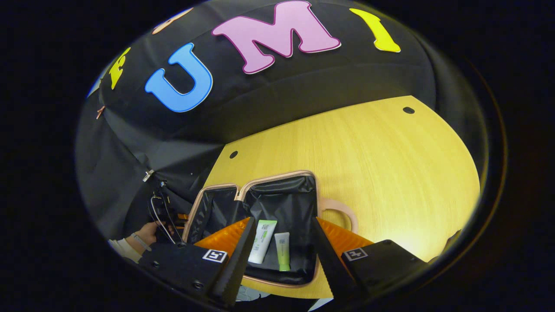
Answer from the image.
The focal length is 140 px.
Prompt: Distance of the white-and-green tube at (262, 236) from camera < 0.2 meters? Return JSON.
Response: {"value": false}

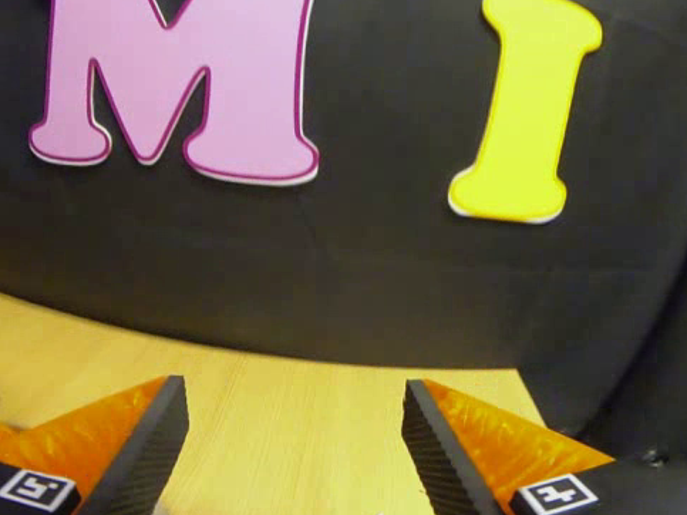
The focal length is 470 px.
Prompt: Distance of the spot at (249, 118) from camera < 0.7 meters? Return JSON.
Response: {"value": true}

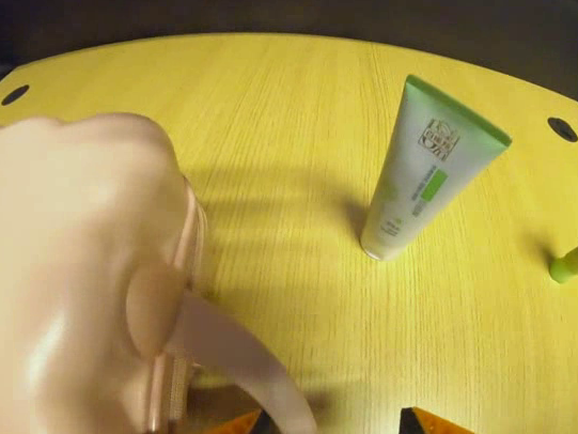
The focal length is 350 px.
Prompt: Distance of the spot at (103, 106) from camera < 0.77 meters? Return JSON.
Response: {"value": true}

